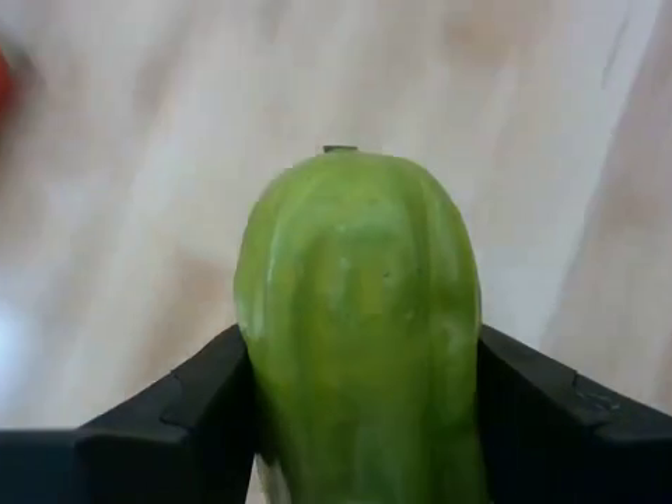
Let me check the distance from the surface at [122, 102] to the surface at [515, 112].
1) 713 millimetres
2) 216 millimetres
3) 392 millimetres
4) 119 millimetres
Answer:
2
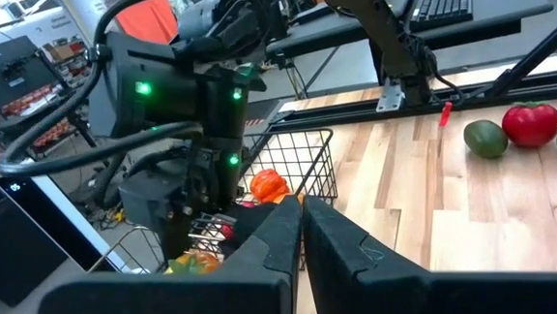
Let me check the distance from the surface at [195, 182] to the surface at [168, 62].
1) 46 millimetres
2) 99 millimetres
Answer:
2
